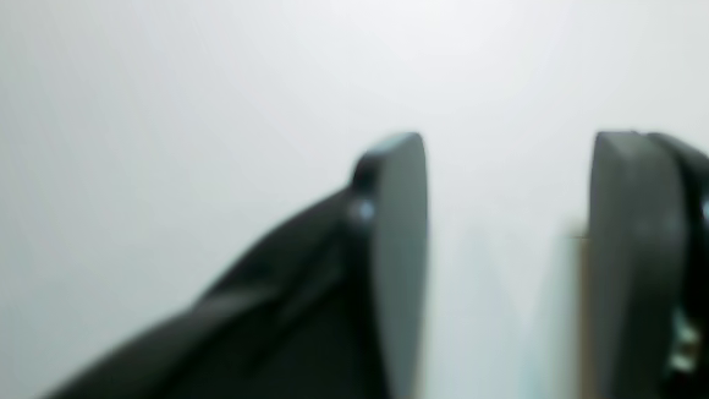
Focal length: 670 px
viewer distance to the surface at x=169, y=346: 7 cm
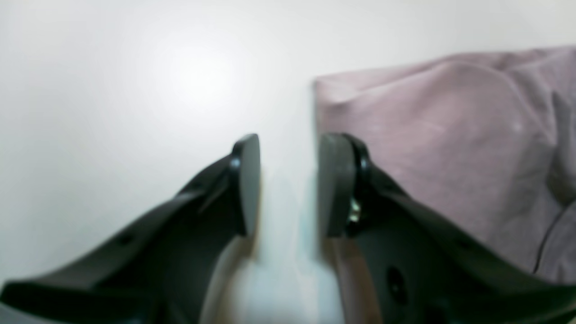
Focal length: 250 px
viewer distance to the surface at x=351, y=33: 14 cm
